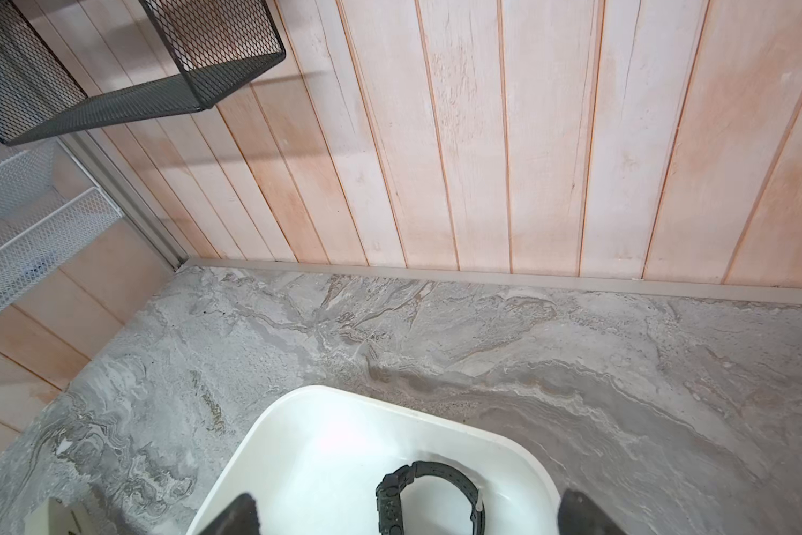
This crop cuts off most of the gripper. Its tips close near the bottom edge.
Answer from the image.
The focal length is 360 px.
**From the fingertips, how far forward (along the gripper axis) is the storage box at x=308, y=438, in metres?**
About 0.186 metres, forward only.

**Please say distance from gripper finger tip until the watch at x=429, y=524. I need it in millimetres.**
Distance is 210 millimetres.

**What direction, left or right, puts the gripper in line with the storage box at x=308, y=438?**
Hmm, left.

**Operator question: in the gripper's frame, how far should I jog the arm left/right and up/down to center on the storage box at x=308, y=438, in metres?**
It's 0.099 metres left and 0.161 metres down.

